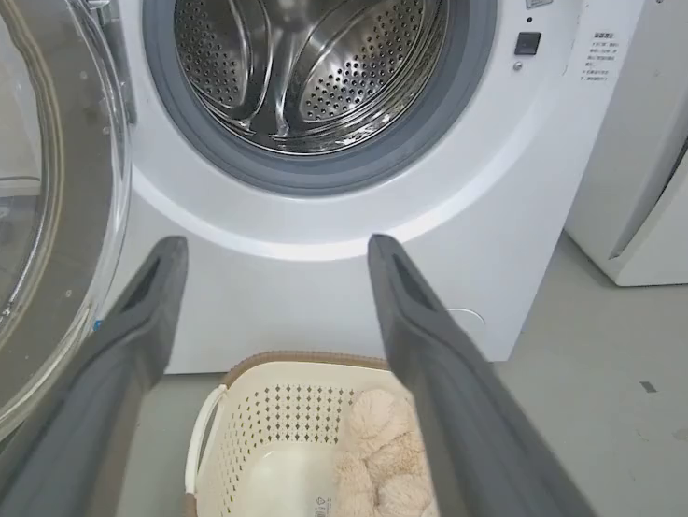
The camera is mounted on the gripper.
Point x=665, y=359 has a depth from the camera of 80 centimetres.
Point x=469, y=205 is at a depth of 55 centimetres.
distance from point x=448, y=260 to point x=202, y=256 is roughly 30 centimetres
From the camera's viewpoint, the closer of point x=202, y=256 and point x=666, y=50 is point x=202, y=256.
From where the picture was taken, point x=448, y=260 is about 59 centimetres away.
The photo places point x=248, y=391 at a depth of 54 centimetres.
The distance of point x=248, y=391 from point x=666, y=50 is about 82 centimetres.
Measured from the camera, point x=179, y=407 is 65 centimetres away.
